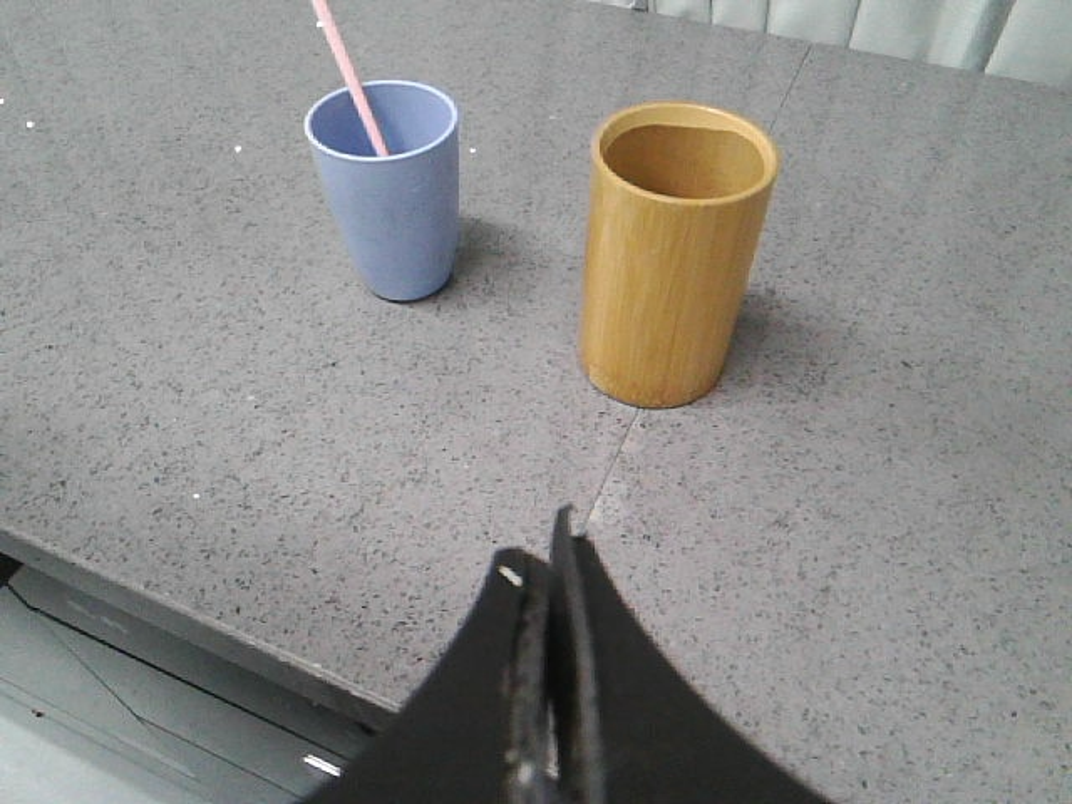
the blue cup grasp width - 69 mm
the blue cup major axis length - 118 mm
the bamboo holder width estimate - 76 mm
longest side of the bamboo holder - 148 mm
distance camera to the bamboo holder - 407 mm
